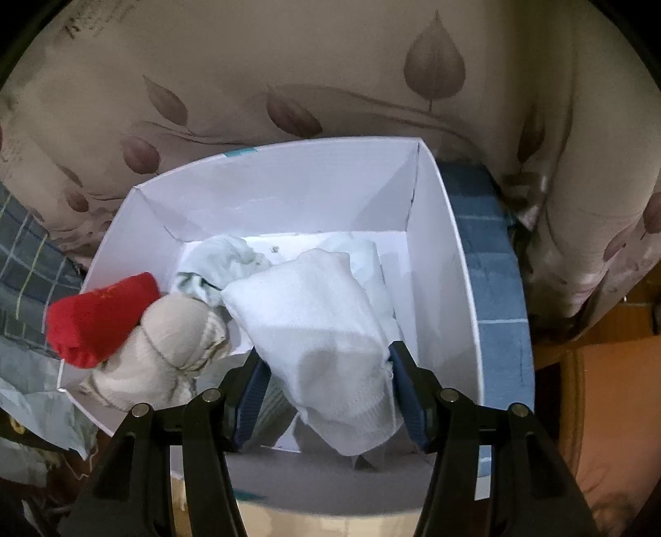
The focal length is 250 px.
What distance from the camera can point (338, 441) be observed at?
9.0 cm

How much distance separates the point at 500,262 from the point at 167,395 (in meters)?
0.339

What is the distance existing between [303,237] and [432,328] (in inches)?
6.48

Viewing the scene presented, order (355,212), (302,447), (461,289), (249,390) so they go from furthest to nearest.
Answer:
(355,212)
(302,447)
(461,289)
(249,390)

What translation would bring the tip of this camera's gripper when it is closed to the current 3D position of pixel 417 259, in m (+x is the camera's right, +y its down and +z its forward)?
(0.076, -0.054, 0.081)

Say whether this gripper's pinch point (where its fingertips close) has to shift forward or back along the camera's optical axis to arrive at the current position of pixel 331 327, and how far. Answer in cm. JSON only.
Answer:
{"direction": "back", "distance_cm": 3.4}

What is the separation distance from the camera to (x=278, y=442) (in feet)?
0.565

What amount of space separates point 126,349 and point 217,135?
266mm

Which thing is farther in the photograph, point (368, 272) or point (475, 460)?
point (368, 272)

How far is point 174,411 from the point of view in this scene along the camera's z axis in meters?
0.063

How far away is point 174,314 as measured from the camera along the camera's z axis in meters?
0.176

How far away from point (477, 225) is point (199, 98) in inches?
13.42

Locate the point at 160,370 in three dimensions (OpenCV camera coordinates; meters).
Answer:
(-0.131, 0.072, 0.160)

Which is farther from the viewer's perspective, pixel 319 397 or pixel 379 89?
pixel 379 89

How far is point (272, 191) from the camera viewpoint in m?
0.221

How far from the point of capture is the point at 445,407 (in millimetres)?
64

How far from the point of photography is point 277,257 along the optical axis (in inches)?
10.25

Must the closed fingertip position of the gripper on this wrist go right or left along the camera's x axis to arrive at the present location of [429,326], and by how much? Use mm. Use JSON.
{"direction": "right", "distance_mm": 71}

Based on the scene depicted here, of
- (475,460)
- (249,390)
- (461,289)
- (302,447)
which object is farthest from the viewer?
(302,447)

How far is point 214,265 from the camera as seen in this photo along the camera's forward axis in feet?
0.595

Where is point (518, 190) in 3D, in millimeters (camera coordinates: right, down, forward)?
(265, -123, 263)

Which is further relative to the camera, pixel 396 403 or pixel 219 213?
pixel 219 213

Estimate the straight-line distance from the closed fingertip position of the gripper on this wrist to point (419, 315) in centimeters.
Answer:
9.9

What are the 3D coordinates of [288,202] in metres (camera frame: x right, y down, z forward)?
(-0.036, -0.073, 0.232)

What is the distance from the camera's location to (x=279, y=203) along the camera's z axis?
0.769 ft

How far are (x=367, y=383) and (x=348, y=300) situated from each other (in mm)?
34

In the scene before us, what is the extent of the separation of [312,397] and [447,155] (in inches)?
11.96
